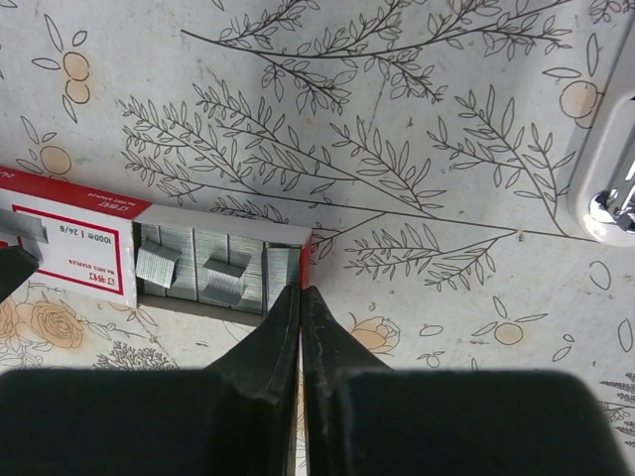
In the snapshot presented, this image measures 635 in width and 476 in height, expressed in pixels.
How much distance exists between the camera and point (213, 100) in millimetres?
133

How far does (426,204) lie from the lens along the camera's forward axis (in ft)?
0.440

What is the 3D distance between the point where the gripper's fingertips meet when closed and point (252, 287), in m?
0.017

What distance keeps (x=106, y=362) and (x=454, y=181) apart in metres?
0.172

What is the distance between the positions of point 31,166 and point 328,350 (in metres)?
0.139

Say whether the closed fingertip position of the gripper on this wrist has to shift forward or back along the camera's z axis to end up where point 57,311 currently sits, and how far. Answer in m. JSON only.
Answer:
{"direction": "forward", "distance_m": 0.039}

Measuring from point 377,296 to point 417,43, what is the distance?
81 mm

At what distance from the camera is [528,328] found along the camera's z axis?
146 mm

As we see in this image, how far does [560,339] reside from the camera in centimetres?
14.5

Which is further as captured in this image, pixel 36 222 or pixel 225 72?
pixel 36 222

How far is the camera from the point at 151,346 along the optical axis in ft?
0.608

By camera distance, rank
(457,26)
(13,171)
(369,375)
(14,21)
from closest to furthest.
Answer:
(369,375), (457,26), (14,21), (13,171)

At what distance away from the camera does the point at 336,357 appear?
0.278 feet

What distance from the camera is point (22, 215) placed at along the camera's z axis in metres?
0.149

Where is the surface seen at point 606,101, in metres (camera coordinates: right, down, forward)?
(0.072, -0.034, 0.109)

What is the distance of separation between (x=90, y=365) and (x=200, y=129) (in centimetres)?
13.4

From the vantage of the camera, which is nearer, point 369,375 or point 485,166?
point 369,375

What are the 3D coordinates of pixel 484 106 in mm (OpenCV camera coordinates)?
(46, -36, 119)

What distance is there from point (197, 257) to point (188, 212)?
1.6 cm

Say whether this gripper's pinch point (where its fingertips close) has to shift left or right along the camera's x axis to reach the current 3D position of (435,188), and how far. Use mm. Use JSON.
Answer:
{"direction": "right", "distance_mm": 41}

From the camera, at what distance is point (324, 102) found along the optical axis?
12.7 cm

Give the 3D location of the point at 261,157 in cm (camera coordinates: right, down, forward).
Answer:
(-1.8, -2.6, 13.8)

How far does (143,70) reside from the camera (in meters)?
0.133

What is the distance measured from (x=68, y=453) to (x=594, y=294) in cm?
14.9

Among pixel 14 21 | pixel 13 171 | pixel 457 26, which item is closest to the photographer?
pixel 457 26

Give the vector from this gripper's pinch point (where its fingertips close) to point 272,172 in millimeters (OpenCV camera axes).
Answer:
(-9, -41, -10)
